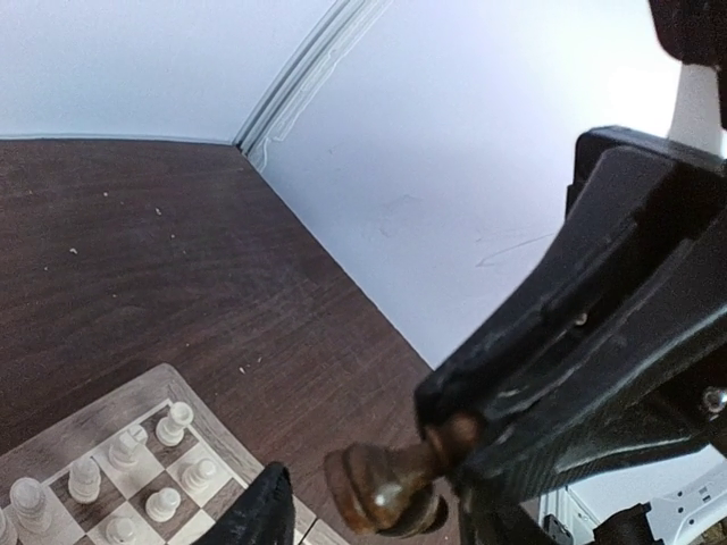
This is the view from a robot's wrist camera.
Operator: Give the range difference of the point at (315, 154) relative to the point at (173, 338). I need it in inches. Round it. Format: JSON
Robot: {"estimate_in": 12}
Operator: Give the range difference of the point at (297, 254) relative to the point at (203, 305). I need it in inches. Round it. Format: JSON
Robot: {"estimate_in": 6}
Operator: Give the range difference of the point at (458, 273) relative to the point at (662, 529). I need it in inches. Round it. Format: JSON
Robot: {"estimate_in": 11}
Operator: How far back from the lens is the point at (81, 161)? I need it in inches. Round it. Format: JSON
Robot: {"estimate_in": 12}
